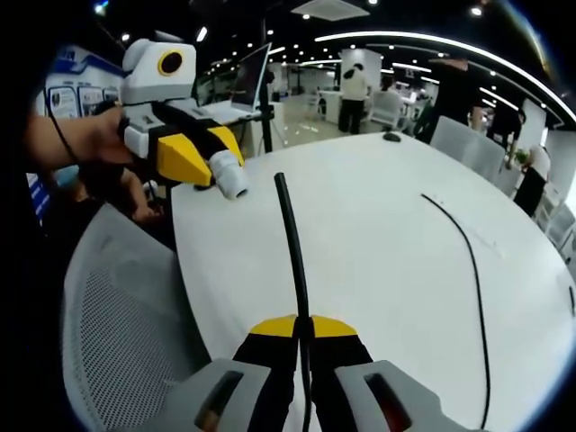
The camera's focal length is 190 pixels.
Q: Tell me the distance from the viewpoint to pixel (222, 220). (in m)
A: 0.365 metres.
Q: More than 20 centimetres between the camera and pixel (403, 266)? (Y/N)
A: Y.
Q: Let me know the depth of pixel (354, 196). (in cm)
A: 42.3 centimetres.
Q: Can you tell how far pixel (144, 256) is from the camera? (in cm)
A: 22.9 centimetres.
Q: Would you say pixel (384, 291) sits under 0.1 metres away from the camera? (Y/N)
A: N.
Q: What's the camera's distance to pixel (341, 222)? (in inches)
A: 14.1 inches.
